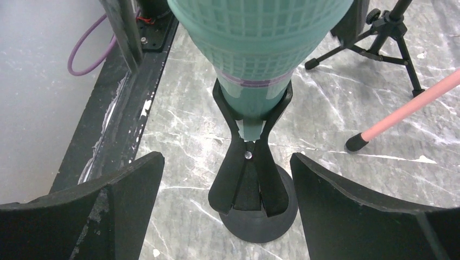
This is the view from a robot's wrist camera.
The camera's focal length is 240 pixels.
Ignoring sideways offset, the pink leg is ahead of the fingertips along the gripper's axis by one hundred ten millimetres.
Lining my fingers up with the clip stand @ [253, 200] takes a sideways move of fifteen millimetres right.
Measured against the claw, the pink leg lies right.
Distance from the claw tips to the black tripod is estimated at three hundred nine millimetres.
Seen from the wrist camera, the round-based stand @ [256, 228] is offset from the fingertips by thirty-four millimetres right.
